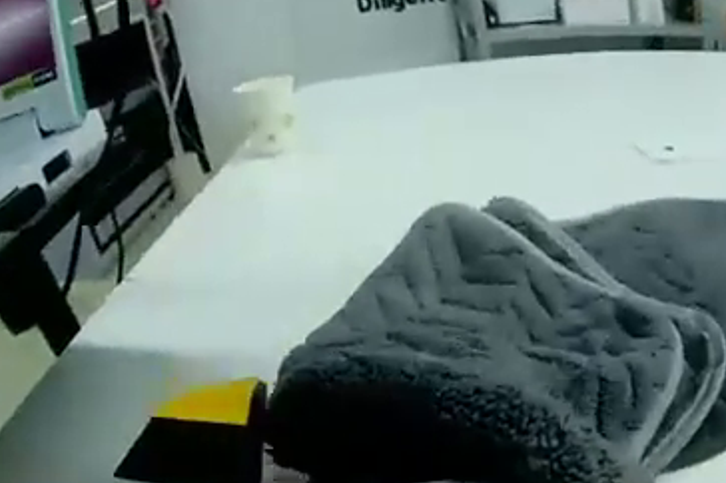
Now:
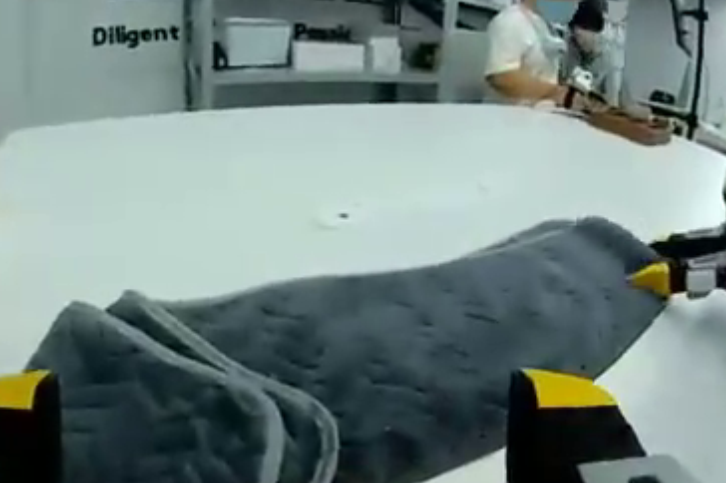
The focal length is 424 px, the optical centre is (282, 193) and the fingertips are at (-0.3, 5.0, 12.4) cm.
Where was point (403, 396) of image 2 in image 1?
out of view
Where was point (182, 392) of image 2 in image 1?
[573, 299]
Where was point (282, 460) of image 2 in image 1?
[681, 363]
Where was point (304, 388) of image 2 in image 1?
[685, 306]
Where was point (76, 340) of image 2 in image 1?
[454, 234]
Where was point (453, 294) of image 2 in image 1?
out of view
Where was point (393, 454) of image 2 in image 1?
out of view
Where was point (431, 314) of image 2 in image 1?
out of view
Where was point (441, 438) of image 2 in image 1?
out of view
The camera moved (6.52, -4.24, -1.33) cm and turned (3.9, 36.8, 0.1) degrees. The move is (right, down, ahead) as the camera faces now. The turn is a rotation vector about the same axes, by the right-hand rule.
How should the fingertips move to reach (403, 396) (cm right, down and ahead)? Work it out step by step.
Match in image 1: out of view, so can't triangulate
Estimated depth ≈ 21.0 cm
Right of the camera ≈ 6.8 cm
Down from the camera ≈ 11.3 cm
Offset = (right, down, depth) - fingertips = (6.8, 11.3, 21.0) - (-0.3, 5.0, 12.4) = (7.1, 6.3, 8.6) cm
Between the fingers? no
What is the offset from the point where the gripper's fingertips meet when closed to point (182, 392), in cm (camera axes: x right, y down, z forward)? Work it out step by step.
Match in image 1: (573, 299)
Lens distortion: too large to triangulate
Estimated depth ≈ 19.7 cm
Right of the camera ≈ -5.1 cm
Down from the camera ≈ 10.2 cm
Offset = (right, down, depth) - fingertips = (-5.1, 10.2, 19.7) - (-0.3, 5.0, 12.4) = (-4.8, 5.2, 7.3) cm
Between the fingers? no
